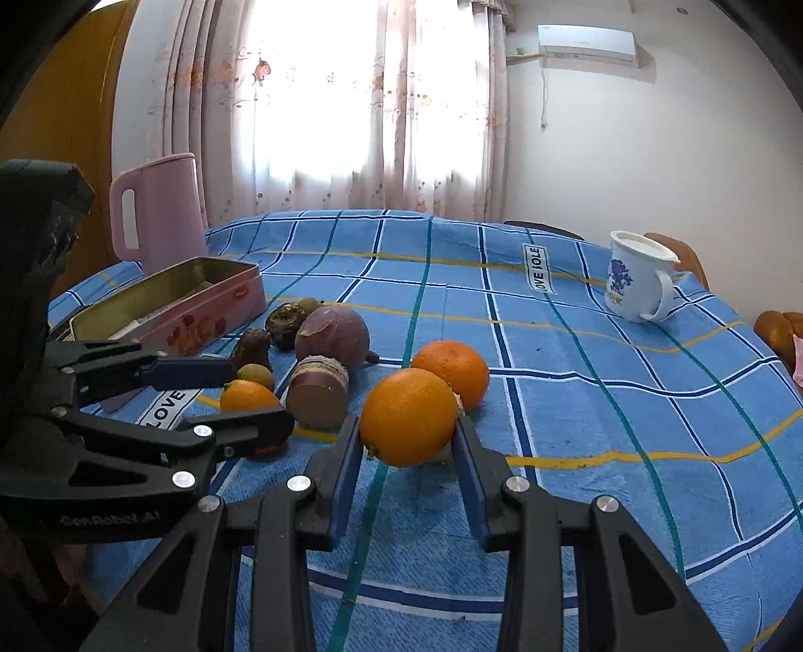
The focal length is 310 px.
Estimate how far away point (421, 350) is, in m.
0.187
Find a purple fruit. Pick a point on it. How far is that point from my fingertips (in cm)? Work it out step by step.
Where the fingertips would meet: at (407, 430), depth ≈ 12.9 cm
Purple fruit: at (332, 331), depth ≈ 17.7 cm
Forward = object depth − fingertip depth = 17.7 − 12.9 = 4.8 cm
Right of the fingertips ≈ -4.3 cm
Down from the fingertips ≈ -4.4 cm
Distance = √(forward² + right² + down²) = √(4.8² + (-4.3)² + (-4.4)²) = 7.8 cm
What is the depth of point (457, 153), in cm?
178.5
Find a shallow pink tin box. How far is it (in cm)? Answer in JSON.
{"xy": [199, 318], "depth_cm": 21.9}
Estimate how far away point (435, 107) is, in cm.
144.1
